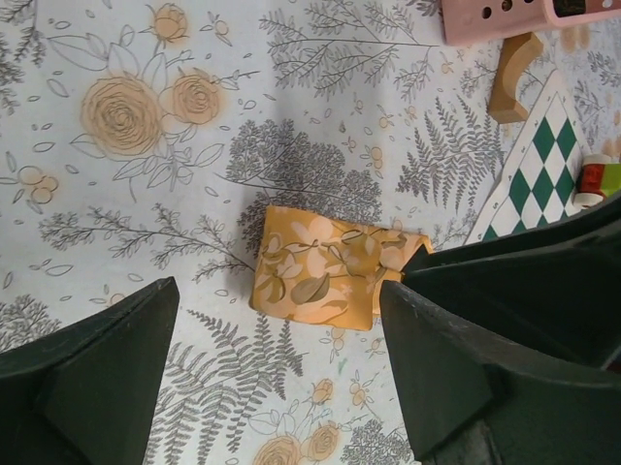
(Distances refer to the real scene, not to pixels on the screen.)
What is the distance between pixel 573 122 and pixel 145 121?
19.45 inches

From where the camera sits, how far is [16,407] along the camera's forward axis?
0.06 meters

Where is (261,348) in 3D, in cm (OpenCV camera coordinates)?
(-3.2, 7.4, 26.3)

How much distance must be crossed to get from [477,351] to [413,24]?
0.31 meters

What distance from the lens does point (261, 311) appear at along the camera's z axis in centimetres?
22.1

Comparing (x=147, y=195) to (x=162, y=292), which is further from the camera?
(x=147, y=195)

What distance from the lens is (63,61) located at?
18.4 cm

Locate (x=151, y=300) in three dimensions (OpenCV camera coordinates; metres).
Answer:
(-0.046, 0.020, 0.118)

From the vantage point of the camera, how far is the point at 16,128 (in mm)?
174

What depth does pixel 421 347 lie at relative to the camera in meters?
0.11

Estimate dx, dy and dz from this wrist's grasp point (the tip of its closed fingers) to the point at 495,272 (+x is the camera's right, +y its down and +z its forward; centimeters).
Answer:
(8.8, -0.4, 2.7)

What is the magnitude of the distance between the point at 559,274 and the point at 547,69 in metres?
0.39

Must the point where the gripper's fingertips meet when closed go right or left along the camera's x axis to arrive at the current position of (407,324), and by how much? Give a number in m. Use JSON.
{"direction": "right", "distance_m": 0.040}

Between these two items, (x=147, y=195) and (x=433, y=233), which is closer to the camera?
(x=147, y=195)

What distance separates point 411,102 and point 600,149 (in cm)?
37.2

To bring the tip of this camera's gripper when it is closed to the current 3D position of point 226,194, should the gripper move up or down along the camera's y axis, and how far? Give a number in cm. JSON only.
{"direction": "up", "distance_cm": 4.2}

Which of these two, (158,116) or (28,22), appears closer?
(28,22)

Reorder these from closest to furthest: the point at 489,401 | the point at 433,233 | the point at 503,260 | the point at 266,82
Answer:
the point at 489,401, the point at 503,260, the point at 266,82, the point at 433,233

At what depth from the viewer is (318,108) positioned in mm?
277

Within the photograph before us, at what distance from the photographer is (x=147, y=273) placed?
215 mm

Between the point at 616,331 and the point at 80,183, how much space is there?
228 mm

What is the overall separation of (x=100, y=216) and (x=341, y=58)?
187 millimetres

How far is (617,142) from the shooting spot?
59.5cm

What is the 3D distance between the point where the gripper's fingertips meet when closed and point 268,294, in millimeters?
73

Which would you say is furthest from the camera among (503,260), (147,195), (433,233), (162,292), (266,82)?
(433,233)

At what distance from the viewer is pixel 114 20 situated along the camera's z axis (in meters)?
0.20

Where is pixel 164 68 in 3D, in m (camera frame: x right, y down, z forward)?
(-0.076, -0.086, 0.213)
